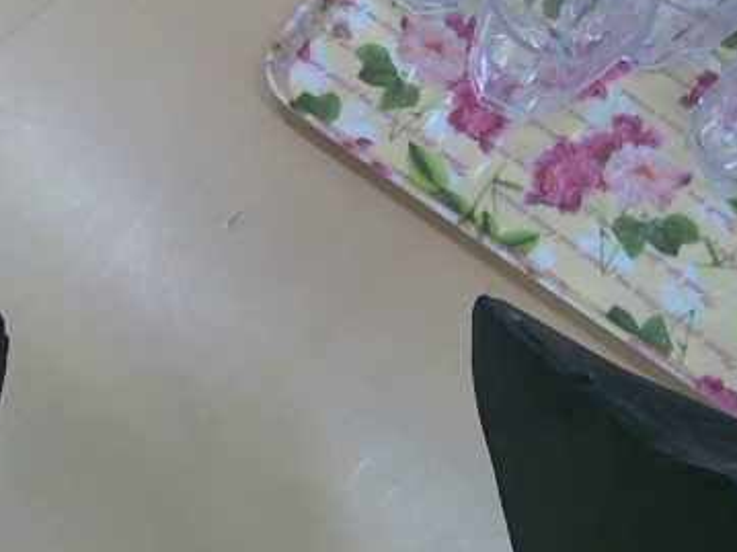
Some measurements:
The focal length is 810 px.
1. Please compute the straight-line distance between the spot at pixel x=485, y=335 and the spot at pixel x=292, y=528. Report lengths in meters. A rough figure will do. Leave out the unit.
0.20
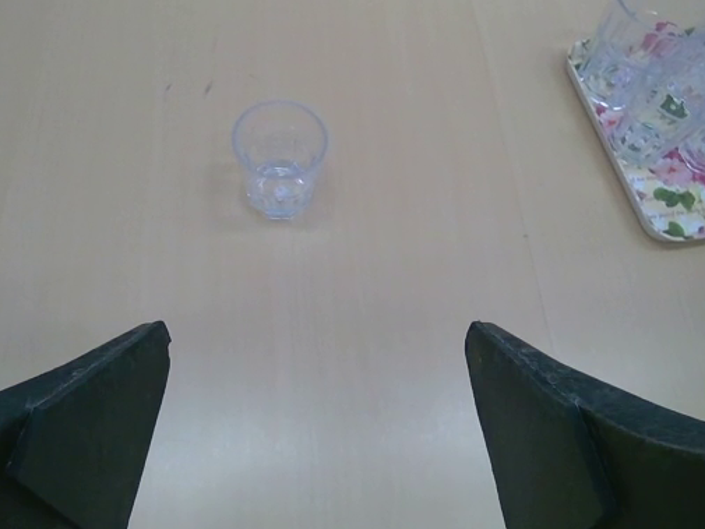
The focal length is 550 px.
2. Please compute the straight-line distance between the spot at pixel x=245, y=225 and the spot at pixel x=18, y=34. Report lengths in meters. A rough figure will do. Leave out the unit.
0.27
